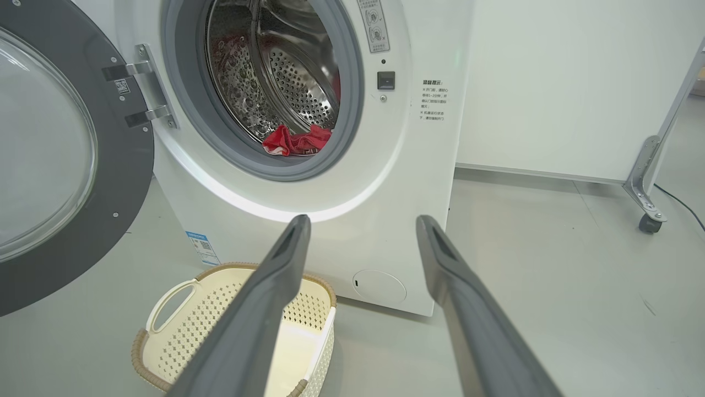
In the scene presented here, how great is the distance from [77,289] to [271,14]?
84.5 centimetres

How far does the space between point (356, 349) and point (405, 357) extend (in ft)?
0.289

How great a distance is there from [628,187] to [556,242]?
358 mm

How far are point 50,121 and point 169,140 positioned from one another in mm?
171

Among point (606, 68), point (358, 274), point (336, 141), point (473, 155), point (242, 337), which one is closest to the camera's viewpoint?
point (242, 337)

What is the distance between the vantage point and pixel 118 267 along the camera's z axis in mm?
725

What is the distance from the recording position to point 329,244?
1.602 ft

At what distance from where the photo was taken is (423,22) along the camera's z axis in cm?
26.7

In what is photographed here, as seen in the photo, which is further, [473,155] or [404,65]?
[473,155]

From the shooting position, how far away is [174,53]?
391mm

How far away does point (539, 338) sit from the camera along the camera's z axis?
498 millimetres

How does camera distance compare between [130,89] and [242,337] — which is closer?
[242,337]

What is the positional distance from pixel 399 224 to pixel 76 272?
1.538ft

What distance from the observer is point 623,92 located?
2.262ft

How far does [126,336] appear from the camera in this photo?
1.794 ft

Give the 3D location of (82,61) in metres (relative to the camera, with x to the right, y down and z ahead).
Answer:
(-0.356, -0.182, 0.340)

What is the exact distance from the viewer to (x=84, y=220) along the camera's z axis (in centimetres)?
36.7

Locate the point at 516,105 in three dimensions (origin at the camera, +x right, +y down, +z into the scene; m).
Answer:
(0.491, -0.278, 0.798)

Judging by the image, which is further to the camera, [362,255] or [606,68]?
[606,68]

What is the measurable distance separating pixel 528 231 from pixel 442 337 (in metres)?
0.436

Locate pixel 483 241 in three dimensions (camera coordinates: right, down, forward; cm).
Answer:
(35.4, 11.6, 72.7)

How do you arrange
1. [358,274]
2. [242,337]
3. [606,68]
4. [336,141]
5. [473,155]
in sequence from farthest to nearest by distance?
[473,155] > [606,68] > [358,274] > [336,141] > [242,337]

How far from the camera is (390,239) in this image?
437 millimetres
